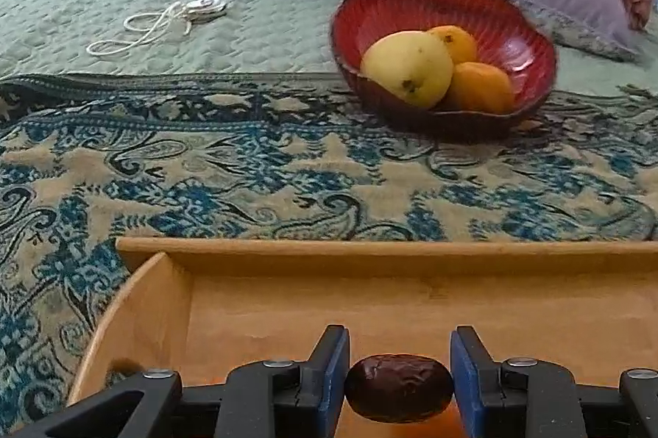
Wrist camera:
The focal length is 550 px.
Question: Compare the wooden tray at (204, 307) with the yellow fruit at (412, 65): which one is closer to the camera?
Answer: the wooden tray

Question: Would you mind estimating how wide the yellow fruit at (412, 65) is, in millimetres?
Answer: approx. 72 millimetres

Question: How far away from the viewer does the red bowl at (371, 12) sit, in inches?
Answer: approx. 20.3 inches

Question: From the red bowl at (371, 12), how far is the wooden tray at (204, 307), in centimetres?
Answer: approx. 36.0 centimetres

